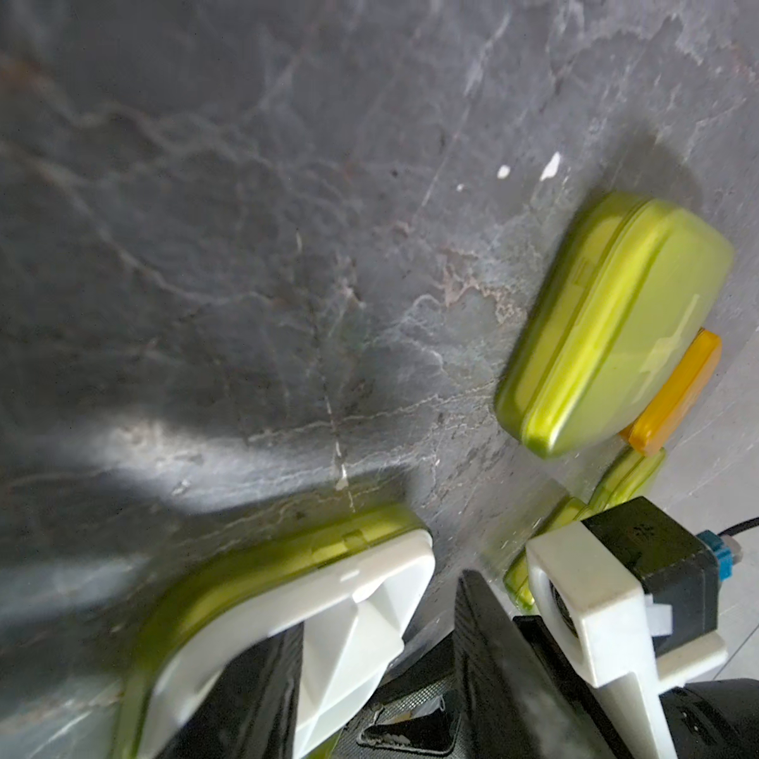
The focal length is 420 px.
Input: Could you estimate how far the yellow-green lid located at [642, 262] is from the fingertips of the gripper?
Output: 9.3 cm
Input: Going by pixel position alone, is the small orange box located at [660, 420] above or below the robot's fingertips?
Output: above
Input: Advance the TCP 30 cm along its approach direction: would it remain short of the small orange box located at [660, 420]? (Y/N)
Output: N
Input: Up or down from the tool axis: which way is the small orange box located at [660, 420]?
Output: down
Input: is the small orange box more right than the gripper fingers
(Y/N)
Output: Y
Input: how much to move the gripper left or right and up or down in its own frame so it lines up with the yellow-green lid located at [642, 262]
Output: right: 6.0 cm; up: 6.4 cm
